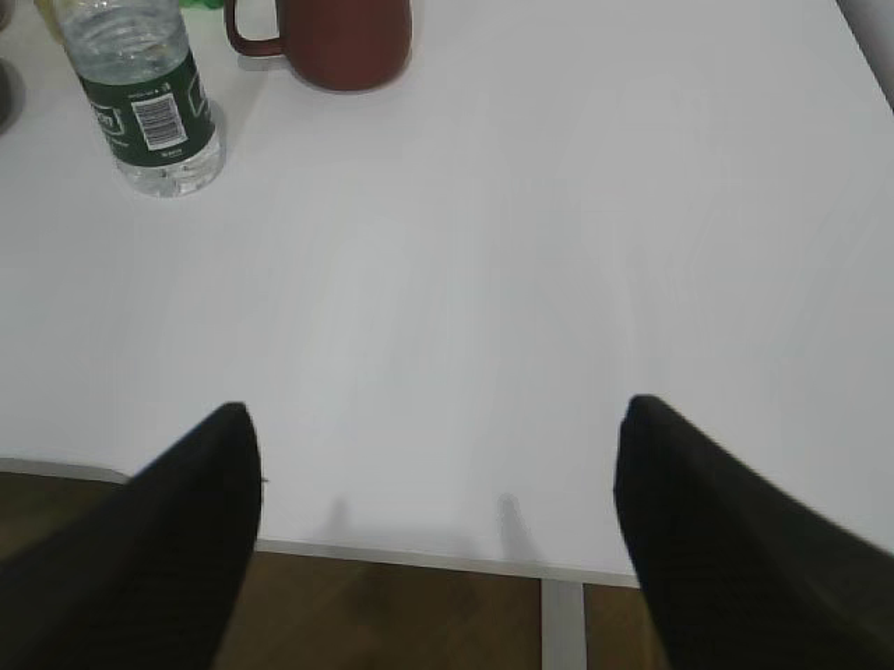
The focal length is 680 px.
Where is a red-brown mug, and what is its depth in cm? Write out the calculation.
Pixel: (345, 45)
Edges: (232, 45), (409, 45)
Size in pixels = 409 - 232 = 177 px
Real size ≈ 10.0 cm
Distance = focal length × real size / size in pixels = 680 × 10.0 / 177 = 38.4 cm
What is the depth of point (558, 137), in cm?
37.9
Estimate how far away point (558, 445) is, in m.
0.264
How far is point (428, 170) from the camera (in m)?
0.361
